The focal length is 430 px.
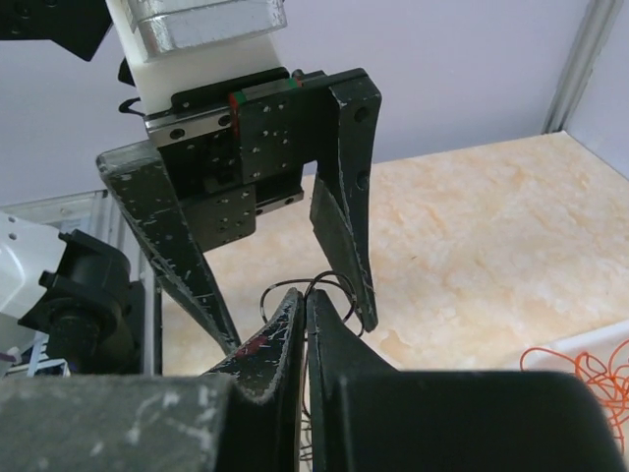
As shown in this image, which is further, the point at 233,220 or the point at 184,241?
the point at 233,220

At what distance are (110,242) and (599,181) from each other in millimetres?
727

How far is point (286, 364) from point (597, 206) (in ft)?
2.21

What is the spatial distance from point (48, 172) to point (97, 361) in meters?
0.36

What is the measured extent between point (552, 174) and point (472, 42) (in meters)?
0.24

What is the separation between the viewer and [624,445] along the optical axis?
36.7 centimetres

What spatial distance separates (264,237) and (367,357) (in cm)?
50.0

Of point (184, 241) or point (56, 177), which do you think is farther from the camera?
point (56, 177)

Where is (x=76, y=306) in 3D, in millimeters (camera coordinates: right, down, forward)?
(-194, 57, 346)

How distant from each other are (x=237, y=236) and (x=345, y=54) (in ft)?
1.51

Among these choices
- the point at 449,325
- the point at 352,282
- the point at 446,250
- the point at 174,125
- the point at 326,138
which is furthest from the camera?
the point at 446,250

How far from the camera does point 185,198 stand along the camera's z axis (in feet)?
0.66

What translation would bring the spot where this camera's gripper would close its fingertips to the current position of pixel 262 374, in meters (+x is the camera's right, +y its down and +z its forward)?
(-0.008, 0.003, -0.072)

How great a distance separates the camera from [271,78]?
172mm

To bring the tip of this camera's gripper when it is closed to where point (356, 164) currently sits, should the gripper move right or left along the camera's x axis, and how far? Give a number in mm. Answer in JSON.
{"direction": "right", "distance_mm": 21}

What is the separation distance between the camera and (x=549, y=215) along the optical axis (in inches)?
23.36

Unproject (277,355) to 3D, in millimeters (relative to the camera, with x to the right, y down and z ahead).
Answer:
(-8, 24, 87)

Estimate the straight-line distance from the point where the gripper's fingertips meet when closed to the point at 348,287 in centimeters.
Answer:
8.2

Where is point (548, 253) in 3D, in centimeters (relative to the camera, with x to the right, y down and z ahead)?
(30.3, 2.2, 54.2)

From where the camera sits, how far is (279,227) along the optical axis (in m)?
0.59

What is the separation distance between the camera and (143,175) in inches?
5.99

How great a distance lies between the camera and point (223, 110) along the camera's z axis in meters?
0.17

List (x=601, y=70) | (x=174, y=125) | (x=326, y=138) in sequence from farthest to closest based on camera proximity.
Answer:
(x=601, y=70) > (x=326, y=138) > (x=174, y=125)

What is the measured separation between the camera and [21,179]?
61.8 centimetres

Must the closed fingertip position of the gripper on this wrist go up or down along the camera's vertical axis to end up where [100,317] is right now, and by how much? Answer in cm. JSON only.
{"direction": "down", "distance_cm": 4.8}

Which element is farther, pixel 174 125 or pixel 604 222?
pixel 604 222

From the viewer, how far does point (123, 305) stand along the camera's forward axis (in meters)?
0.39
